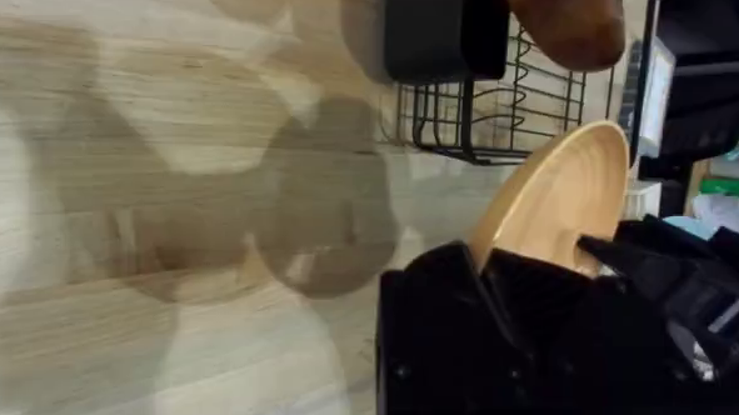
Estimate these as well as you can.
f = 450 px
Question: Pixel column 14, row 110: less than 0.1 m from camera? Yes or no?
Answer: no

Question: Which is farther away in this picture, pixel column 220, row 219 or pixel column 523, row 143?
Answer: Ranking pixel column 220, row 219 and pixel column 523, row 143 by depth, the farther comes out as pixel column 523, row 143.

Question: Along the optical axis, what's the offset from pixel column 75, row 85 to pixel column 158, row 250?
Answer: Pixel column 158, row 250 sits deeper in the scene than pixel column 75, row 85, by 0.043 m.

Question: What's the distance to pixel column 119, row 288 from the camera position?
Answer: From the viewpoint of this photo, pixel column 119, row 288 is 0.311 m away.

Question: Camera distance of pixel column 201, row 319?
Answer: Measured from the camera, pixel column 201, row 319 is 0.353 m away.

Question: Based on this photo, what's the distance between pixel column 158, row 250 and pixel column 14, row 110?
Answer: The distance from pixel column 158, row 250 to pixel column 14, row 110 is 0.119 m.

